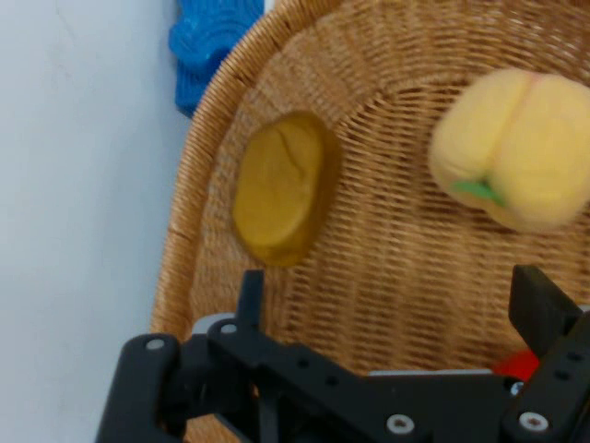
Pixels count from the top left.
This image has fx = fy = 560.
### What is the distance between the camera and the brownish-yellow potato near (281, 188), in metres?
0.310 metres

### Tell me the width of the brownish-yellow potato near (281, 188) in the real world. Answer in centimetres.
5.8 centimetres

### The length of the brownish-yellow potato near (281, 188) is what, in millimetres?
92 millimetres

